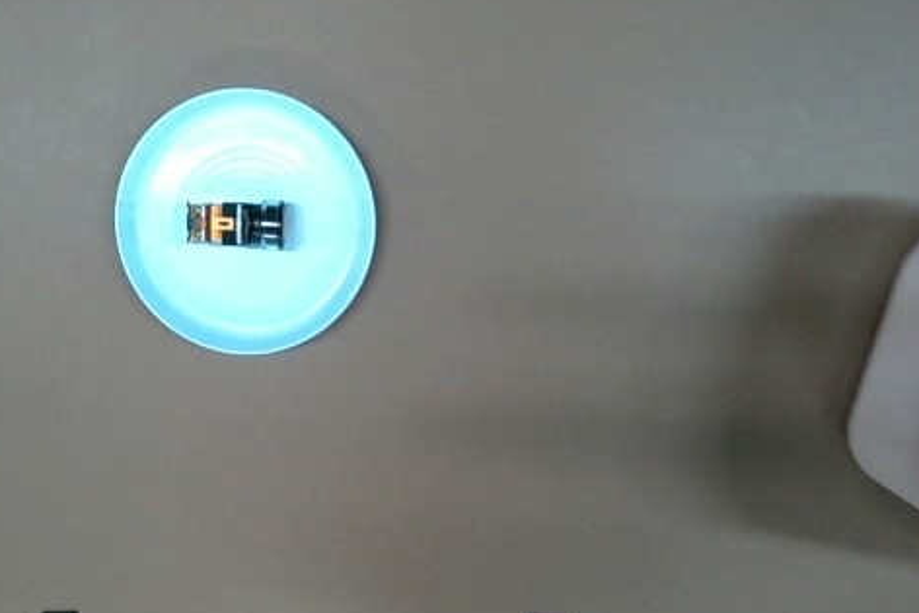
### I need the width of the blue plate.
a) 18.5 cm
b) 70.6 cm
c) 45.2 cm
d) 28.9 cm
a

